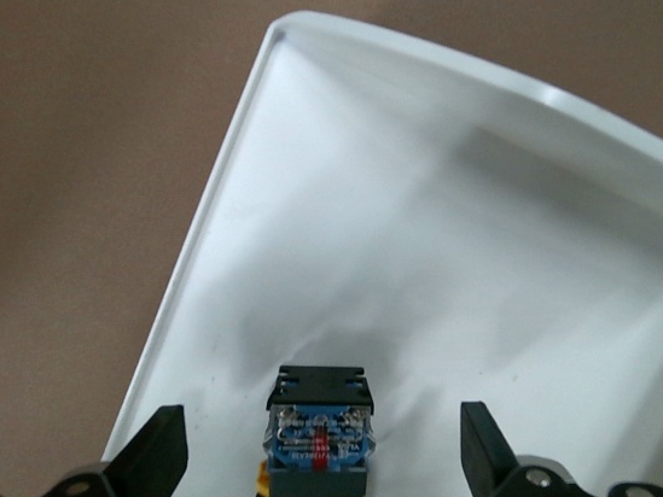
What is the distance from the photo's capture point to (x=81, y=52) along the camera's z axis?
0.23 meters

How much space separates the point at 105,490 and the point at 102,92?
19.1cm

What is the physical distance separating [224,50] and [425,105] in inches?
4.24

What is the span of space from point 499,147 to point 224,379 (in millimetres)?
160

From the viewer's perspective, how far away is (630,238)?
197mm

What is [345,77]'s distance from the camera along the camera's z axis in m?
0.19

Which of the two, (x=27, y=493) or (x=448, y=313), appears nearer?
(x=448, y=313)

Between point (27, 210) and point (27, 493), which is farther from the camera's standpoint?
point (27, 493)

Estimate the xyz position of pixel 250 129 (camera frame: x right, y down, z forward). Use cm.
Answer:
(-3.4, -5.1, 20.0)

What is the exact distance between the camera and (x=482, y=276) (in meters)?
0.21

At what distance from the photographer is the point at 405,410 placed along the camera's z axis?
21.9 cm

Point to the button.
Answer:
(318, 439)

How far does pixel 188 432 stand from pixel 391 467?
9.7 cm

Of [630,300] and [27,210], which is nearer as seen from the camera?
[630,300]

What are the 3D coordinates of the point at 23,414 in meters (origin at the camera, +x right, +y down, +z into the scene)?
(-0.170, 0.092, 0.266)

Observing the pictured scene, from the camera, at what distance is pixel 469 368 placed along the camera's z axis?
0.21 metres

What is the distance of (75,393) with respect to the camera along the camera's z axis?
0.27 metres

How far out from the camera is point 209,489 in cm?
22.5
